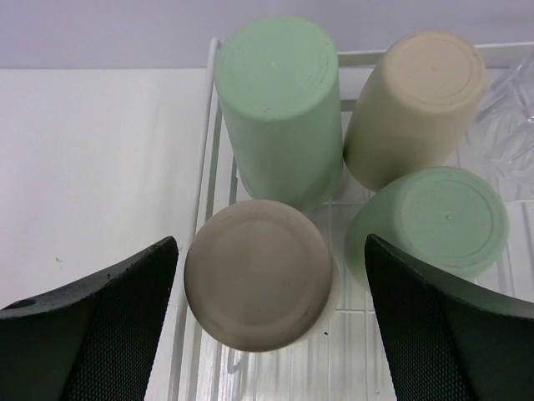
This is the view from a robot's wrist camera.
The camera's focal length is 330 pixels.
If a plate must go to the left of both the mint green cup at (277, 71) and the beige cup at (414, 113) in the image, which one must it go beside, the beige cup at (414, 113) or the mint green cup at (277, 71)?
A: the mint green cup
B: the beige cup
A: the mint green cup
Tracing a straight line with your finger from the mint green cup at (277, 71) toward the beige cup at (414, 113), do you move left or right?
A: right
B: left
A: right
